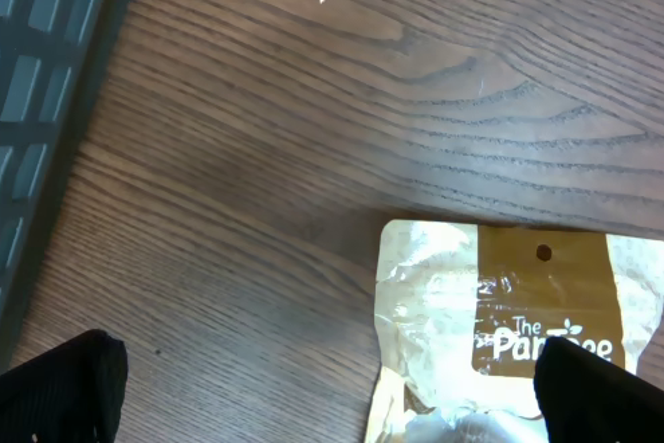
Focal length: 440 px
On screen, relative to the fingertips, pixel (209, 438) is lower.
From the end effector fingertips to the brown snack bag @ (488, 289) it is 120 millimetres.
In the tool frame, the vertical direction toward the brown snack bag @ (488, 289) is down.
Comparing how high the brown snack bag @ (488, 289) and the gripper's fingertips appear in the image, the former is higher.
